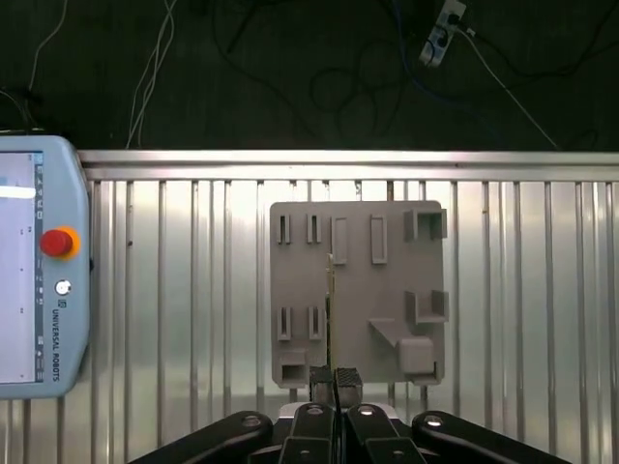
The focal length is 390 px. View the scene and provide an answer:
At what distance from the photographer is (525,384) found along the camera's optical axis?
0.466 m

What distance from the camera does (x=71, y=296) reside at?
0.425 meters

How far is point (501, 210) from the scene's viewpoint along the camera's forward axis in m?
0.477

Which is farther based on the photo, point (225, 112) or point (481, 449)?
point (225, 112)

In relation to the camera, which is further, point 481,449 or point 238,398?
point 238,398

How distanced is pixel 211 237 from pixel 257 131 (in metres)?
0.909

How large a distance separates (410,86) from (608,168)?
94.5 centimetres

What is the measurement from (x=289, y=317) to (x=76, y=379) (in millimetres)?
253

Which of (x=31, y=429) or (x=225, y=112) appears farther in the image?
(x=225, y=112)

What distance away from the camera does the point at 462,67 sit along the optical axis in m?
1.325

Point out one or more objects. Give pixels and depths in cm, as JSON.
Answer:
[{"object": "ribbed metal table", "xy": [532, 291], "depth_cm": 47.1}]

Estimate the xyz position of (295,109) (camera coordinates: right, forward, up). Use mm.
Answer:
(-42, 1307, 437)

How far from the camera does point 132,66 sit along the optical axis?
1312mm

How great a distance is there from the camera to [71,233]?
1.403 ft

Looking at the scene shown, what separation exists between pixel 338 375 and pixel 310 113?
1250 mm

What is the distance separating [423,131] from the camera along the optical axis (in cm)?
131.3

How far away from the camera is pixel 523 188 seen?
1.561 feet

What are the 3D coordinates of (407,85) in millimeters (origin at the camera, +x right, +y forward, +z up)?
(345, 1318, 526)
